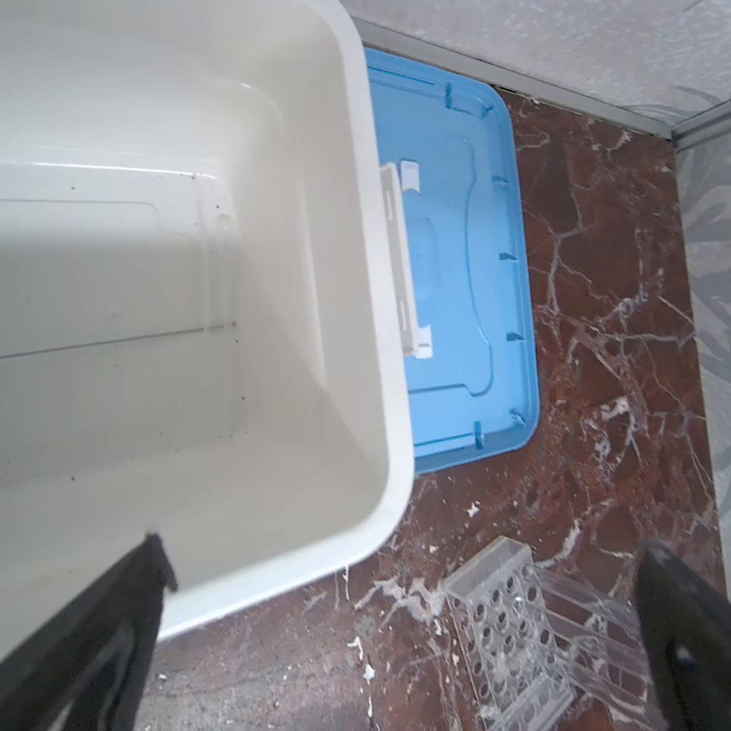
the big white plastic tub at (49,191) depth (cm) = 29.7
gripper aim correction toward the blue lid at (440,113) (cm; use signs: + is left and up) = (-4.8, 2.8)
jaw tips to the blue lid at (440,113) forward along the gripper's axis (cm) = 42.9
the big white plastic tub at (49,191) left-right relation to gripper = left
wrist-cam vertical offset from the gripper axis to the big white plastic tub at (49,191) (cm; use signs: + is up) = 1.0
